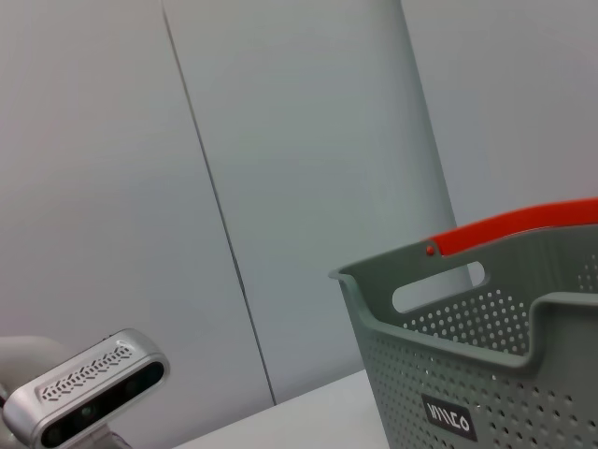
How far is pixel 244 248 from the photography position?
82.5cm

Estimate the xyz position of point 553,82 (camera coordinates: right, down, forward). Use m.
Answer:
(0.282, -0.163, 0.650)

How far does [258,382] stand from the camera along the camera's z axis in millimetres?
827

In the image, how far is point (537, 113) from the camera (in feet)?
2.246

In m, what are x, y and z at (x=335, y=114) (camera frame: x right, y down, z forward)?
(0.046, -0.171, 0.868)

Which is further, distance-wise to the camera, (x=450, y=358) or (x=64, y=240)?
(x=64, y=240)

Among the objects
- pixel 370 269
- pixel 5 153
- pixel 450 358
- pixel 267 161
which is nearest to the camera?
pixel 450 358

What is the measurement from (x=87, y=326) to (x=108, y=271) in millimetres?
77

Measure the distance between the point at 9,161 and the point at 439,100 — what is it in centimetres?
59.9

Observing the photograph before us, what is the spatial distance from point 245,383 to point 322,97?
0.440 metres

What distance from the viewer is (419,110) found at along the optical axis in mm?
909

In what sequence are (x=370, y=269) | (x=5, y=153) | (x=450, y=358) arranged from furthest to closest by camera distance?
(x=5, y=153) → (x=370, y=269) → (x=450, y=358)

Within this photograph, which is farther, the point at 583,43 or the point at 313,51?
the point at 313,51

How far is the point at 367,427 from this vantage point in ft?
2.127

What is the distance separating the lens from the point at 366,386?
2.551 feet

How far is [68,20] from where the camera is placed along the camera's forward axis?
747 mm

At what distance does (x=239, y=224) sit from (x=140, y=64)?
10.16 inches

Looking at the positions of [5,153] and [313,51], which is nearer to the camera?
[5,153]

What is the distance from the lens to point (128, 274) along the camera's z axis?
0.773 m

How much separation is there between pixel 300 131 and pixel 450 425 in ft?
1.828

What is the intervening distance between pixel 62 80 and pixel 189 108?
16.5 cm

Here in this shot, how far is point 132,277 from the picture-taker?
0.774 m

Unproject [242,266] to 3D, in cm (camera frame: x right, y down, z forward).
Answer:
(-9.3, 5.8, 82.3)
